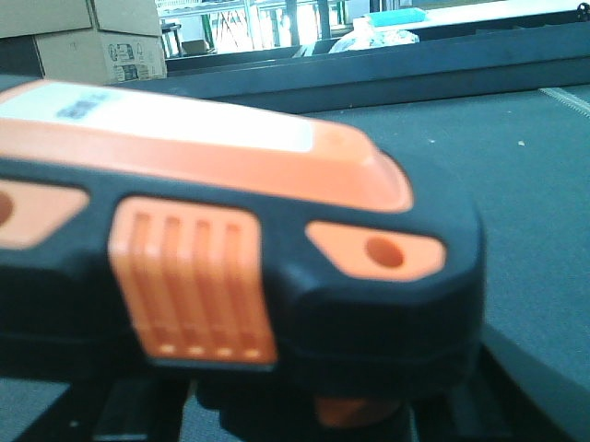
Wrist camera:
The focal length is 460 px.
Give me the depth of the surface at (324, 354). In cm, please. Answer: Its depth is about 6.3 cm.
How much distance separates the camera from the surface at (88, 182) (cm)? Answer: The depth is 6.5 cm.
Please report the distance between the lens and the surface at (241, 98). In cm, please. Answer: About 73.0 cm.
Distance of the surface at (52, 202) from the lens (cm)? Answer: Its depth is about 6.3 cm.
